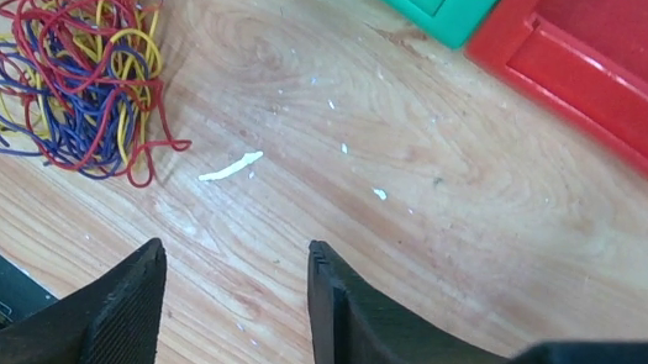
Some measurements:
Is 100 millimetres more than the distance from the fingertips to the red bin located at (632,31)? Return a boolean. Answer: False
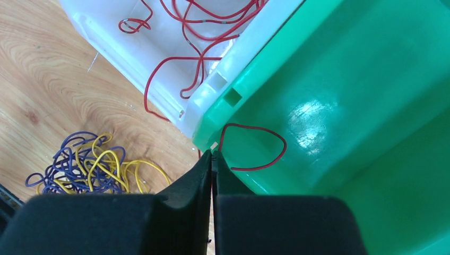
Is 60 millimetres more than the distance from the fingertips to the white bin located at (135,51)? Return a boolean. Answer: False
